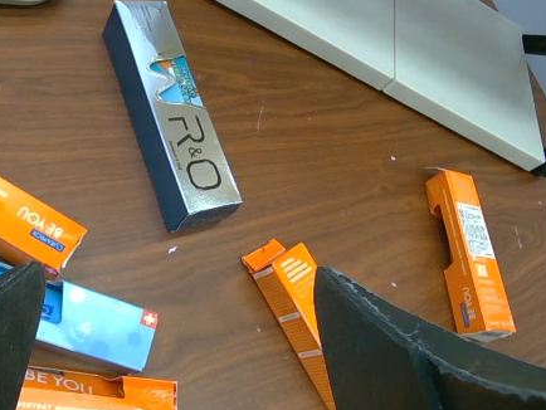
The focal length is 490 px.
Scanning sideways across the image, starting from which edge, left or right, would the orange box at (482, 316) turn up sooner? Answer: Right
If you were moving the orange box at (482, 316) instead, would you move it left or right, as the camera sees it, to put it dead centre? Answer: Left
